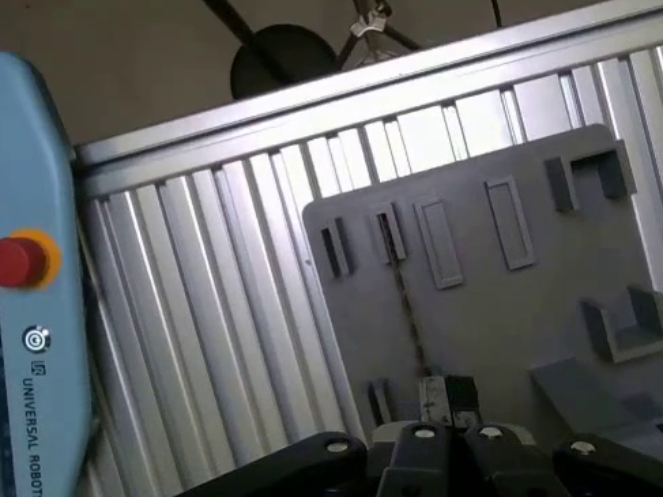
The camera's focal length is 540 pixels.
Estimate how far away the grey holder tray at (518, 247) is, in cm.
34.3
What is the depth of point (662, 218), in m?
0.355
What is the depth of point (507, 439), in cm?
11.9
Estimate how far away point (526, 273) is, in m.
0.349
